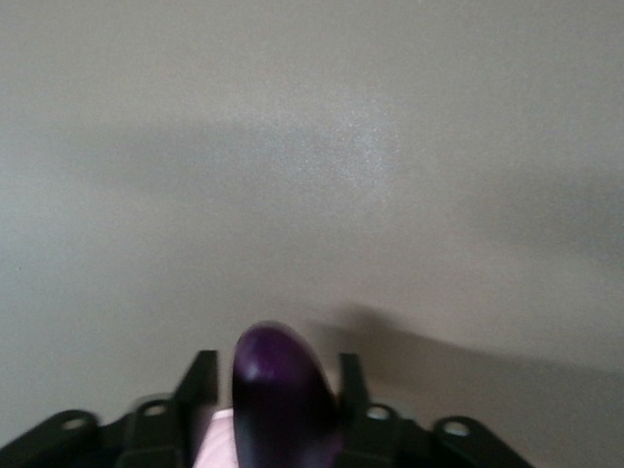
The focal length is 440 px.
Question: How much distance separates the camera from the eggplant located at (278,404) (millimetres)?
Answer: 148 millimetres

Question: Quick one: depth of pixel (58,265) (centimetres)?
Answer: 26.2 centimetres

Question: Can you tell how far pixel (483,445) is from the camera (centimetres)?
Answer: 10.3 centimetres

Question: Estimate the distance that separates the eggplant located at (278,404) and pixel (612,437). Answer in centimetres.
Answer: 12.2 centimetres

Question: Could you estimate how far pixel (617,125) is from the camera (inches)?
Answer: 5.8 inches

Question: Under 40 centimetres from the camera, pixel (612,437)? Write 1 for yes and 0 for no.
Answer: 1

